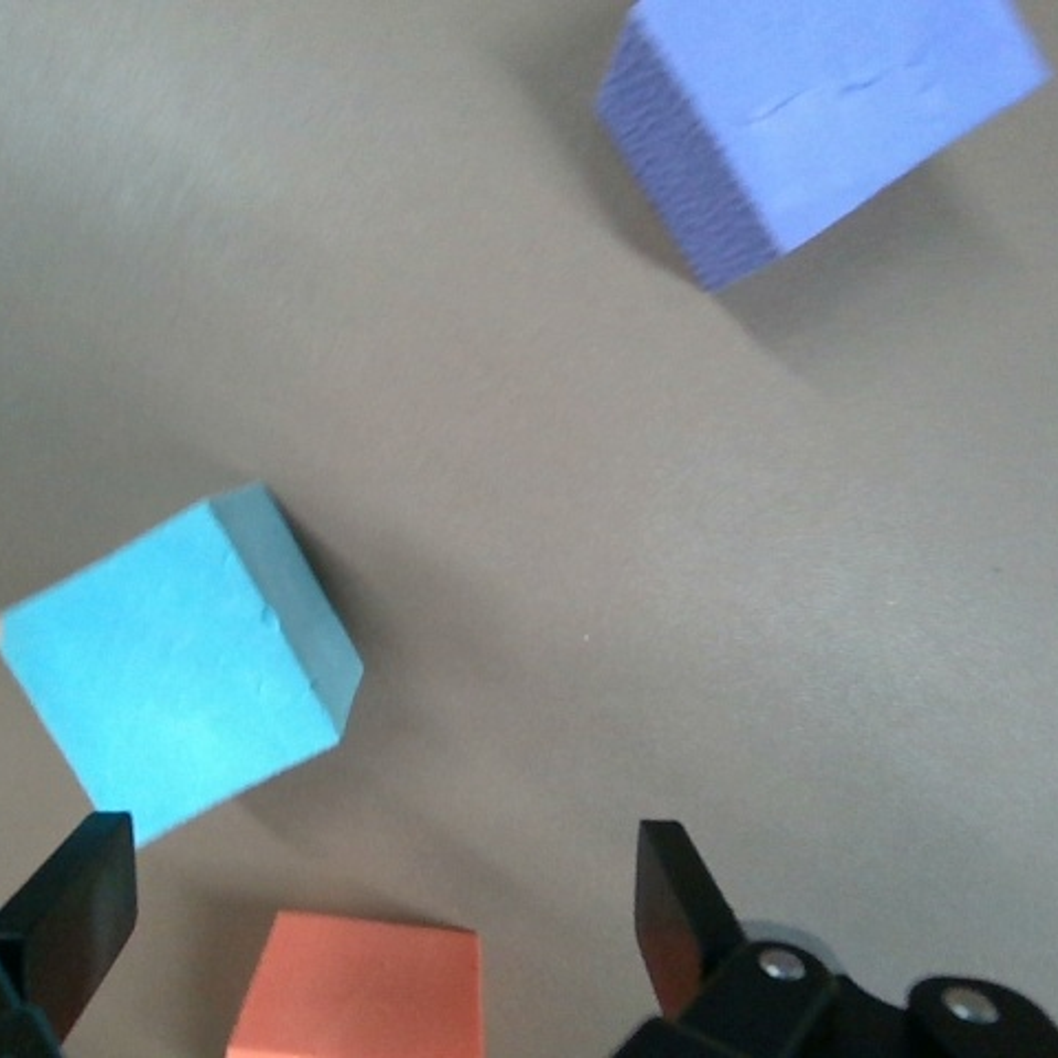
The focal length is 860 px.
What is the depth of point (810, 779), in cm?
25.2
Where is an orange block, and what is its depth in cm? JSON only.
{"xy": [342, 986], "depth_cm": 23.0}
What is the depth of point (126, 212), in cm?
23.5
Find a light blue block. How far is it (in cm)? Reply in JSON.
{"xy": [186, 666], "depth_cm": 19.0}
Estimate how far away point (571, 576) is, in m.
0.246
